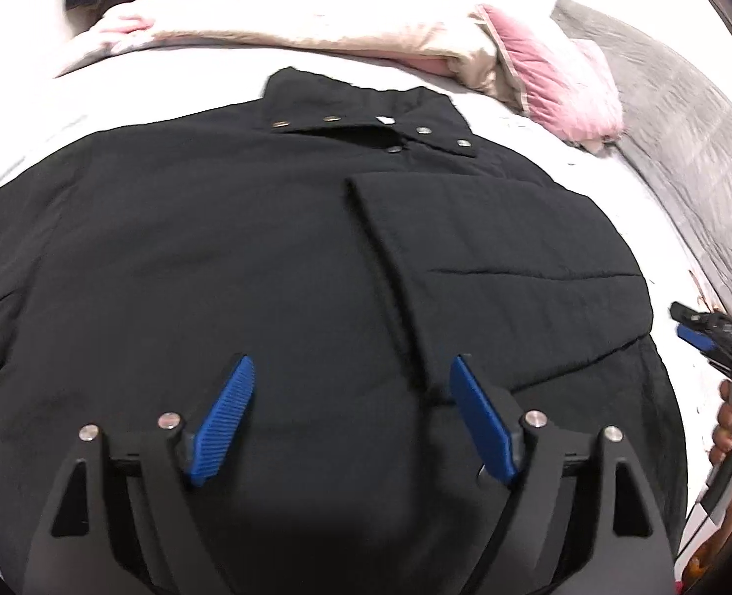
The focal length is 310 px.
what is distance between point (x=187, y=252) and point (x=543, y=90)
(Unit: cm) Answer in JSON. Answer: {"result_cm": 74.5}
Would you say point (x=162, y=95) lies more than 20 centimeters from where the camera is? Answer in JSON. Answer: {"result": true}
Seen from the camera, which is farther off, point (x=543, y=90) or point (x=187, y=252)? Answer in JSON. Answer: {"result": "point (x=543, y=90)"}
